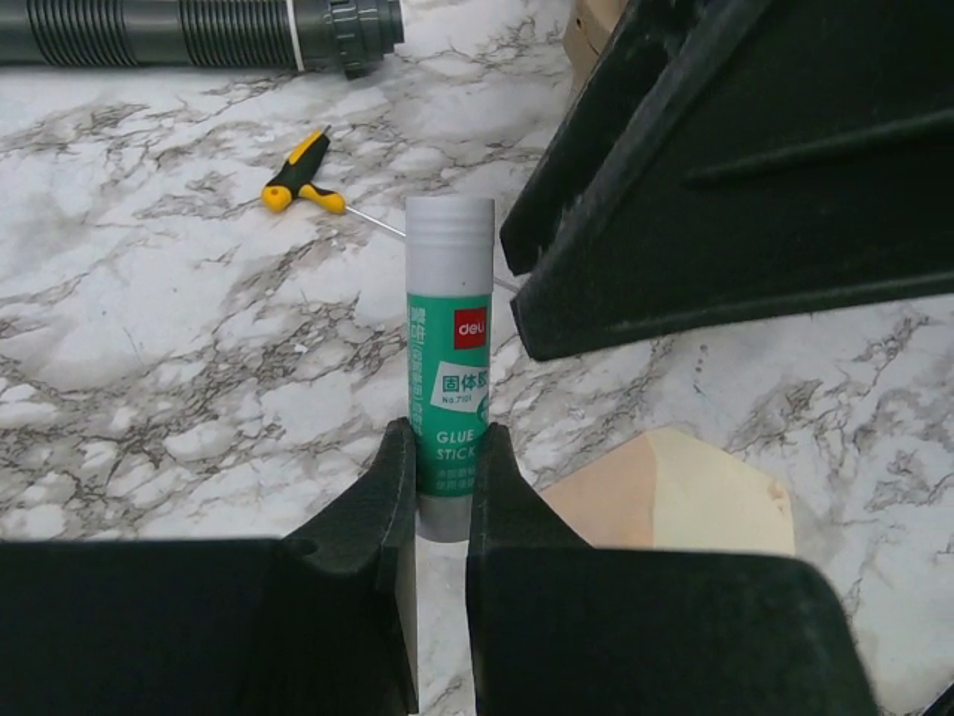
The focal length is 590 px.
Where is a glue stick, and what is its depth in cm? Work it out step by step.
Pixel: (449, 227)
Endpoints: (409, 369), (488, 369)
Size in the image = 488 - 409 = 79 px
Actual size ≈ 1.8 cm
Depth = focal length * actual size / size in the image = 590 * 1.8 / 79 = 13.4 cm
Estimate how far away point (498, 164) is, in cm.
48.3
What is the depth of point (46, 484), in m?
0.33
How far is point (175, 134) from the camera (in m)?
0.43
